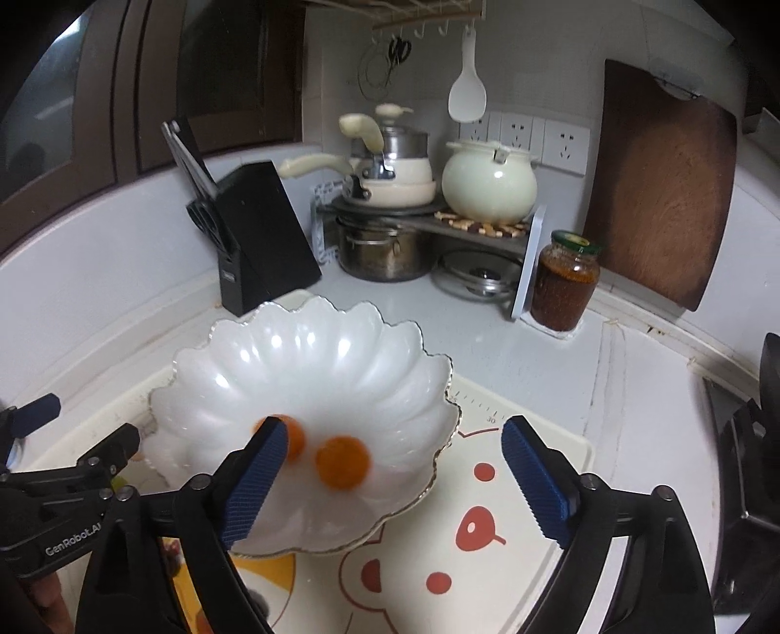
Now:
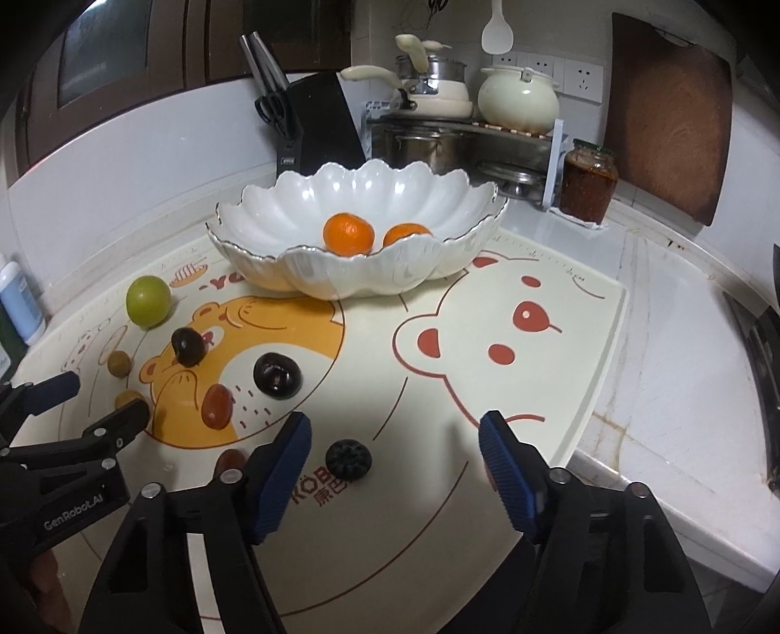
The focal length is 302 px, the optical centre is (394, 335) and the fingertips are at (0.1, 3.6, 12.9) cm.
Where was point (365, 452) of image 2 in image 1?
out of view
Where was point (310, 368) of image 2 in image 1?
[271, 599]
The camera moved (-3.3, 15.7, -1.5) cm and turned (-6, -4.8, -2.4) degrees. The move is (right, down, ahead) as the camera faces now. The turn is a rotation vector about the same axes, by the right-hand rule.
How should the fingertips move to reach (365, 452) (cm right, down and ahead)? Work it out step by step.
Same point in image 1: out of view, so can't triangulate
Estimated depth ~ 13.5 cm
Right of the camera ~ -1.4 cm
Down from the camera ~ 5.5 cm
Offset = (right, down, depth) - fingertips = (-1.4, 5.5, 13.5) - (0.1, 3.6, 12.9) = (-1.5, 1.9, 0.6) cm
Would closing now pinch that exact spot? no
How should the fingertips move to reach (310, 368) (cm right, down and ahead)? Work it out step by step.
Same point in image 1: (271, 599)
Lens distortion: too large to triangulate
Estimated depth ~ 18.9 cm
Right of the camera ~ -5.4 cm
Down from the camera ~ 2.2 cm
Offset = (right, down, depth) - fingertips = (-5.4, 2.2, 18.9) - (0.1, 3.6, 12.9) = (-5.5, -1.4, 6.0) cm
Would closing now pinch that exact spot? no
